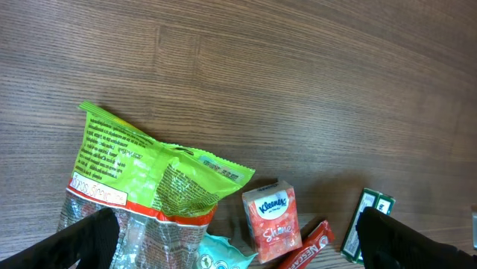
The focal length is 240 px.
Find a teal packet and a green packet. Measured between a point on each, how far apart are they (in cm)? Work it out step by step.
Teal packet: at (219, 255), depth ≈ 23.2 cm
Green packet: at (165, 180), depth ≈ 18.7 cm
Gap across the image ≈ 8.9 cm
Depth gap = 23.2 − 18.7 = 4.5 cm
Distance = √(gap across the image² + depth gap²) = √(8.9² + 4.5²) = 10.0 cm
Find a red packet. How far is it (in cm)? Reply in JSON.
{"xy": [320, 237], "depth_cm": 29.7}
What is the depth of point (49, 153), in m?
0.194
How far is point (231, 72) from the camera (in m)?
0.243
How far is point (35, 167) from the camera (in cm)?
19.1
